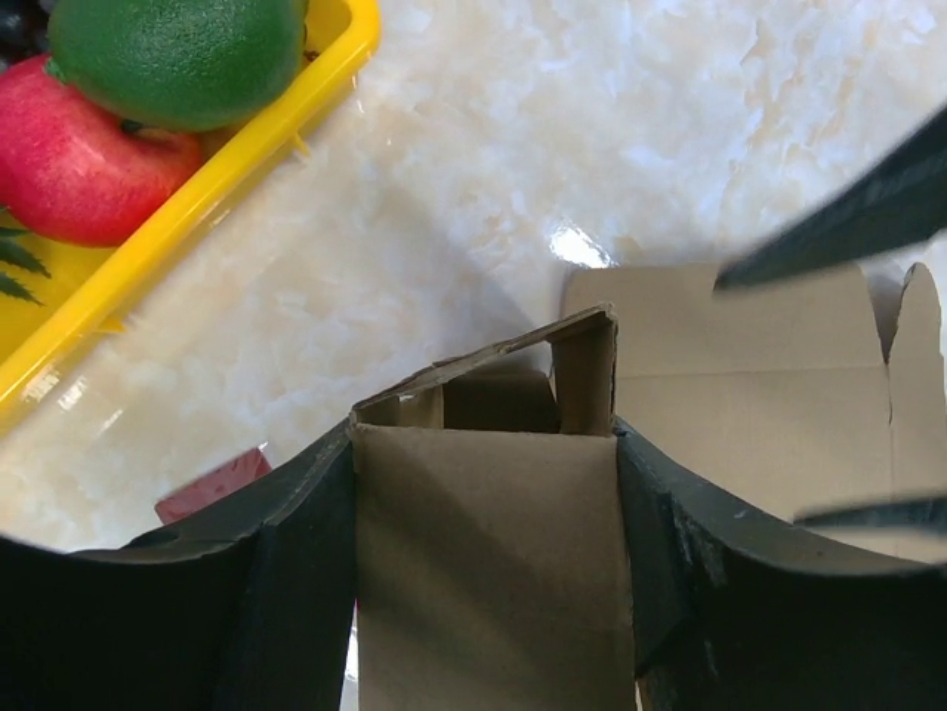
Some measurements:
1. Sliding the camera sideways to get the yellow tray located at (93, 288) out of the shot quickest, which way should it move, left or right?
A: right
B: left
A
2. If they were matching objects, which would take up fewer pixels in this wrist-camera shot, the green fruit located at (175, 65) or the small dark red card located at (196, 495)?
A: the green fruit
B: the small dark red card
B
3. In the camera's view, shifting the gripper which way, right or left, would narrow the sideways gap to the small dark red card located at (196, 495)?
A: left
B: right
A
4. Sweeping left in the camera image, does the gripper travel away from or toward the small dark red card located at (196, 495)?
A: away from
B: toward
B
